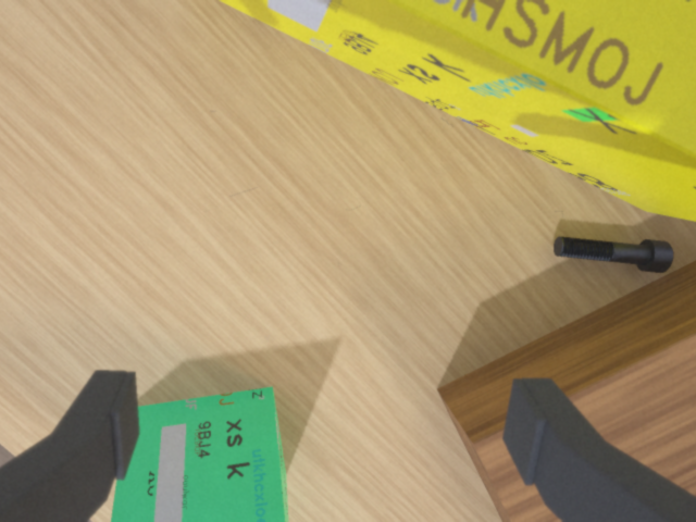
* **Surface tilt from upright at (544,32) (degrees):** 90
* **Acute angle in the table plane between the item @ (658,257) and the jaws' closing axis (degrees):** 5
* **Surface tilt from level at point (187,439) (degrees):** 64
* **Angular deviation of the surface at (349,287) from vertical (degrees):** 90
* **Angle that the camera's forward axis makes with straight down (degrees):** 13
